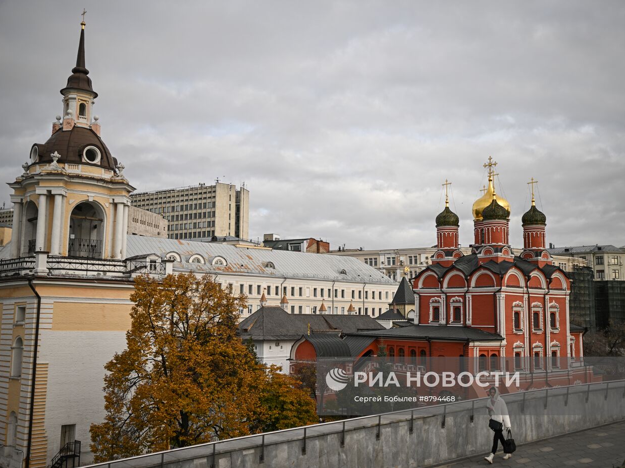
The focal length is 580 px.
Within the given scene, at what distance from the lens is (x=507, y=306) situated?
44.6 m

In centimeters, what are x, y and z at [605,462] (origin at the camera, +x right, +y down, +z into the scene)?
(679, 531, 1339)

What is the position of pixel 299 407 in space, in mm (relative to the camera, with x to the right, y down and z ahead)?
(-608, 7988, 26661)

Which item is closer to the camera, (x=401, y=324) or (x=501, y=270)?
(x=501, y=270)

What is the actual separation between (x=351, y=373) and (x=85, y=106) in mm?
25711

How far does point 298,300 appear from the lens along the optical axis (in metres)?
76.6

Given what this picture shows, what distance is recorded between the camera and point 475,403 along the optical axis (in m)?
15.6

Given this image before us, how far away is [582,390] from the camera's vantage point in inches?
671

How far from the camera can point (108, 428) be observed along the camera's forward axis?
1894cm

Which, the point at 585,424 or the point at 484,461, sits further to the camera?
the point at 585,424

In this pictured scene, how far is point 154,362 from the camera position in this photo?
19.8 m

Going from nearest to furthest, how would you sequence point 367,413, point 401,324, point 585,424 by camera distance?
point 585,424 < point 367,413 < point 401,324

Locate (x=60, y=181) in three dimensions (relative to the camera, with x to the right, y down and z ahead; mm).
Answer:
(-11438, -2389, 26378)

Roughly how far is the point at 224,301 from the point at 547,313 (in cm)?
3499

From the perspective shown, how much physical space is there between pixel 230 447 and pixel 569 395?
10.0m

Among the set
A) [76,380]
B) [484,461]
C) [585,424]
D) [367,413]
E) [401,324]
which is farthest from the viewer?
[401,324]

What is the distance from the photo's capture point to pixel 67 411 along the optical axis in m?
23.8

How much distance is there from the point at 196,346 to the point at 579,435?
11.9 m

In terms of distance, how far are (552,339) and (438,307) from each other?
385 inches

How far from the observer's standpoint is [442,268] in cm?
5073

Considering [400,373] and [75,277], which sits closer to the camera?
[75,277]

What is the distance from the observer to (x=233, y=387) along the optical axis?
1966cm

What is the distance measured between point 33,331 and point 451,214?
40.4 meters
